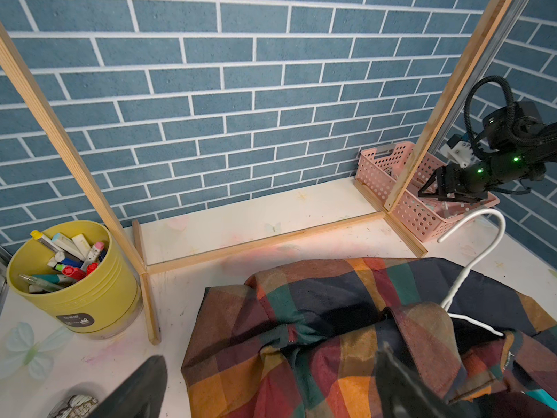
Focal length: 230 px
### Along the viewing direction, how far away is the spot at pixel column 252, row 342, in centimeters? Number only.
22.9

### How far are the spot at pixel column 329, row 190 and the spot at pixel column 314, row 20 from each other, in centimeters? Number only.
36.7

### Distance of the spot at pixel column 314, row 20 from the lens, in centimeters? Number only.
45.1

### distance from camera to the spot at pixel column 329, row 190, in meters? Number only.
0.681

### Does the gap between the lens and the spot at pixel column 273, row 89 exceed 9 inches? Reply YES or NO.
YES.

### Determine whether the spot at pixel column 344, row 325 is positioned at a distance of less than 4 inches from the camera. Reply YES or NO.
NO.

